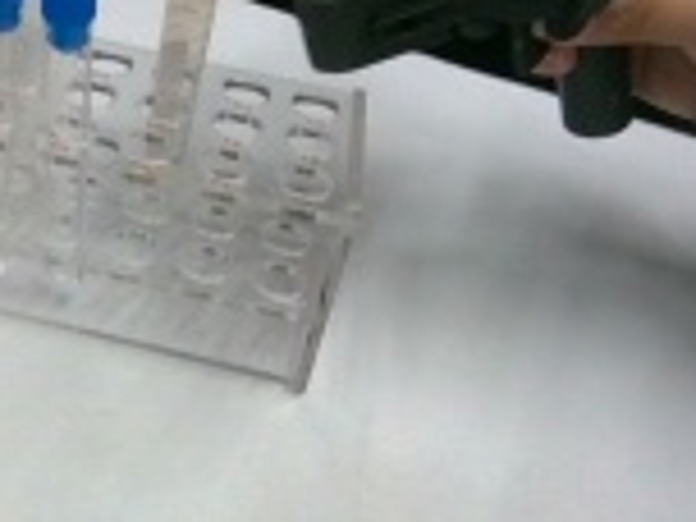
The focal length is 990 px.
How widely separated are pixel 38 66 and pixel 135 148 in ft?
0.14

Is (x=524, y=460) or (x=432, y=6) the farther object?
(x=524, y=460)

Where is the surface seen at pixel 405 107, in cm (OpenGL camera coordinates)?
(2.6, 7.7, -50.9)

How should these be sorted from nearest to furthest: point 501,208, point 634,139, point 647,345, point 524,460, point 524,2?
1. point 524,2
2. point 524,460
3. point 647,345
4. point 501,208
5. point 634,139

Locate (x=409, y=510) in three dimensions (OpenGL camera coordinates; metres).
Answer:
(0.016, -0.071, -0.302)

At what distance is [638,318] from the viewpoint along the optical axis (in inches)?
16.15

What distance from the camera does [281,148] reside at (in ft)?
1.03

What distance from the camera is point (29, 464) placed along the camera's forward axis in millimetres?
274

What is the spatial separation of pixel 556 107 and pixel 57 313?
322 mm

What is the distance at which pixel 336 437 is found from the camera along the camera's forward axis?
1.039ft

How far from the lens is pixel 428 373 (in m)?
0.35

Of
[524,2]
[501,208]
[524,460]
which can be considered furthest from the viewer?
[501,208]

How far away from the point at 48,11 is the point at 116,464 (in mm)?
131

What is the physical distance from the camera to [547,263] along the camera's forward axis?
0.43 m

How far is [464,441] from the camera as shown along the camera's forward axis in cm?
33.1

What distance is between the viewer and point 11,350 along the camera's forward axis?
1.007 ft

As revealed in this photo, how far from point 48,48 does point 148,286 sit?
3.20 inches

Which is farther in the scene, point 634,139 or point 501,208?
point 634,139

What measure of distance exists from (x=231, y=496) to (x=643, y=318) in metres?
0.19

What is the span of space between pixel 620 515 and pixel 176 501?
0.440 feet

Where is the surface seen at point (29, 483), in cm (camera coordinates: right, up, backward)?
(-8.8, -6.2, -27.0)

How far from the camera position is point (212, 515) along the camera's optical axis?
280 mm
